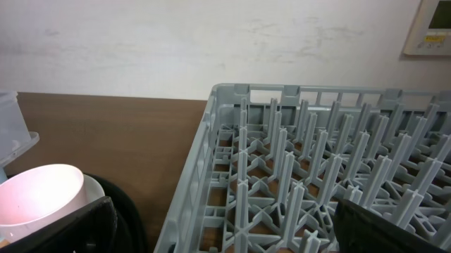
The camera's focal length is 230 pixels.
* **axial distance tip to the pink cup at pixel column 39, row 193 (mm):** 100
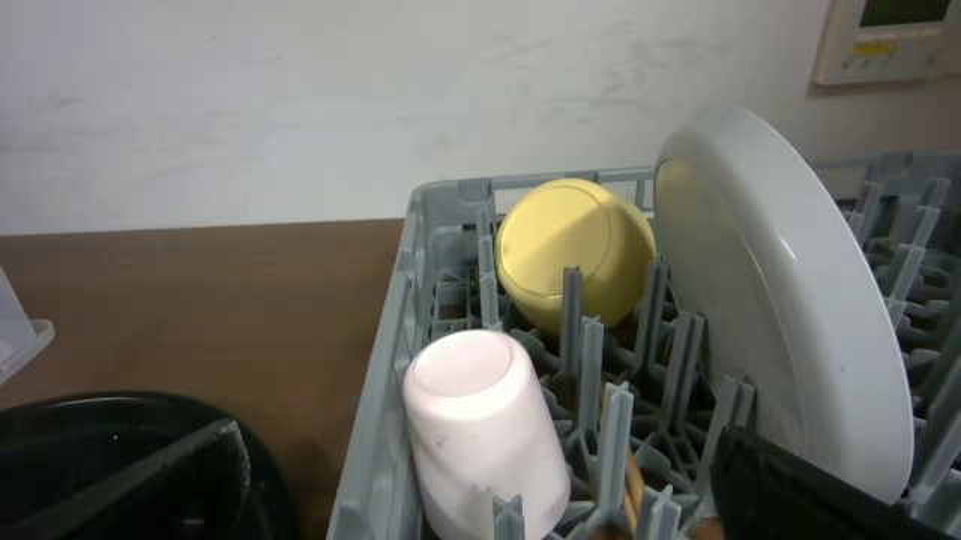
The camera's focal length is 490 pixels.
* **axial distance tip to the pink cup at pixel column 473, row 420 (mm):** 80
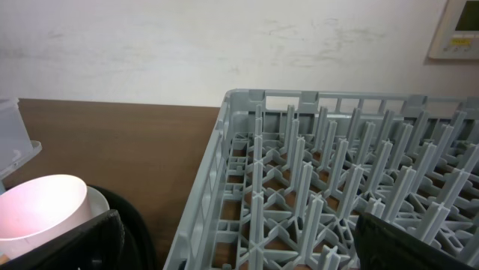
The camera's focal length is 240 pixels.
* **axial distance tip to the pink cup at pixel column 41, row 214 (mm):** 96
